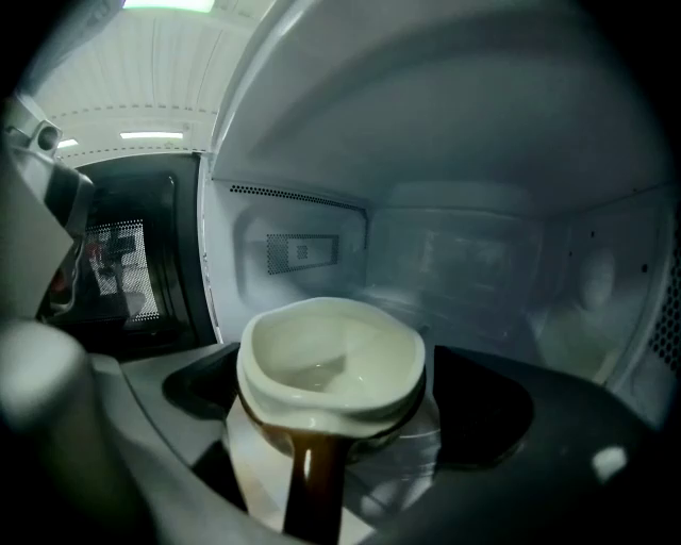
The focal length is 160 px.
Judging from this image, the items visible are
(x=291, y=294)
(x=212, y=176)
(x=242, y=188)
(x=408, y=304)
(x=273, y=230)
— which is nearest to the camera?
(x=212, y=176)

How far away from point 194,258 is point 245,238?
0.056 m

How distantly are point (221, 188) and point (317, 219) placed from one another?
13.9 cm

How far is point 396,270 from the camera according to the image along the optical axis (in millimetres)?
280

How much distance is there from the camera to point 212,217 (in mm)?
122

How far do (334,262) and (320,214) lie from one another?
9.1 cm

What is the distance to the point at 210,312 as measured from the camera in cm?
14.3

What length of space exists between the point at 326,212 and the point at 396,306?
0.642 feet

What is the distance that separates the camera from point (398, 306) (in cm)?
26.7

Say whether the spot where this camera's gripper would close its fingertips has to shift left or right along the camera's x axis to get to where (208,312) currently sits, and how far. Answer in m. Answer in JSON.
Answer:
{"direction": "left", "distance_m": 0.132}

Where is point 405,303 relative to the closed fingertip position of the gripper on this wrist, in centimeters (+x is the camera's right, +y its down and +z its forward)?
(12.8, 0.9, 16.2)

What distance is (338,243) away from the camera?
0.287 m

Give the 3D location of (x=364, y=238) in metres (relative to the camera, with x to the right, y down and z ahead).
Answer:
(0.052, -0.057, 0.302)

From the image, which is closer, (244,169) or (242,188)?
(244,169)

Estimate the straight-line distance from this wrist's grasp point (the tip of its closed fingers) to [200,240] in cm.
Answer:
14.7

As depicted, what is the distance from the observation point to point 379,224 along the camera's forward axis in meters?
0.289

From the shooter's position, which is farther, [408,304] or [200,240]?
[408,304]

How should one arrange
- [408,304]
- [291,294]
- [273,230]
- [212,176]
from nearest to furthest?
[212,176], [273,230], [291,294], [408,304]

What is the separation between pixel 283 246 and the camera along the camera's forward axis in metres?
0.211

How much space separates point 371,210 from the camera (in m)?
0.288

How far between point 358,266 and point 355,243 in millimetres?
46

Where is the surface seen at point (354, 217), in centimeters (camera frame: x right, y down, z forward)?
(3.1, -9.2, 28.1)

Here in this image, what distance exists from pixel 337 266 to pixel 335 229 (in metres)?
0.068

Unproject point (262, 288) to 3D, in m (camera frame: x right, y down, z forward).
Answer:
(-0.094, 0.025, 0.190)

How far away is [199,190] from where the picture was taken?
0.112 meters

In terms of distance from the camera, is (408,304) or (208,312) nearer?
(208,312)
